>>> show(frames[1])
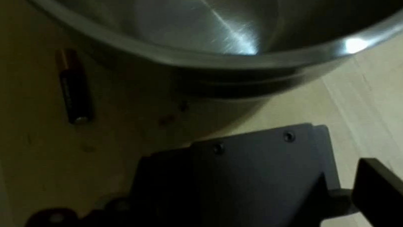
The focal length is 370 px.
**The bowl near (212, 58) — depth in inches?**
4.8in

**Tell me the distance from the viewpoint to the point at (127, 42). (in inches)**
4.7in

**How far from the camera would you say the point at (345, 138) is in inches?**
9.2in

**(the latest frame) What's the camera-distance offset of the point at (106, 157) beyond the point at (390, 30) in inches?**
3.7in

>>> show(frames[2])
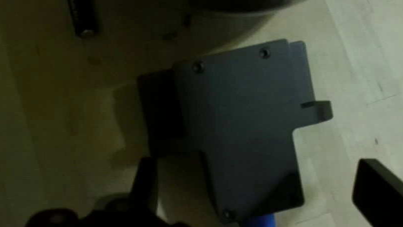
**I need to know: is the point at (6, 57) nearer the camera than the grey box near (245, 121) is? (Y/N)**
N

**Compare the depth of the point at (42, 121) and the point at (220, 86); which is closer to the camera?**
the point at (220, 86)

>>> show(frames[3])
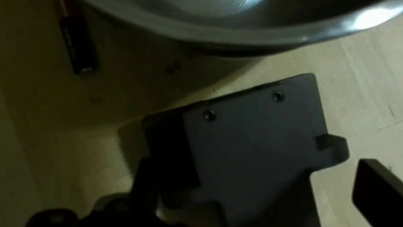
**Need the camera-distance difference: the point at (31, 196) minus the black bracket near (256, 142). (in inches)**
1.4in

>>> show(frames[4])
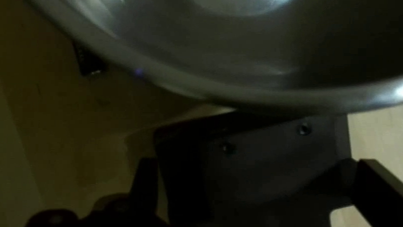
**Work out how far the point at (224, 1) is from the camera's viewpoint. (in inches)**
8.4in

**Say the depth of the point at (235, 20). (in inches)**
8.4in

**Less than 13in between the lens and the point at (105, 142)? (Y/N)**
Y

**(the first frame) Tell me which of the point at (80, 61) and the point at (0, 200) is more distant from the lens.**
the point at (80, 61)

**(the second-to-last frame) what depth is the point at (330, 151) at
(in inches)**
7.3in

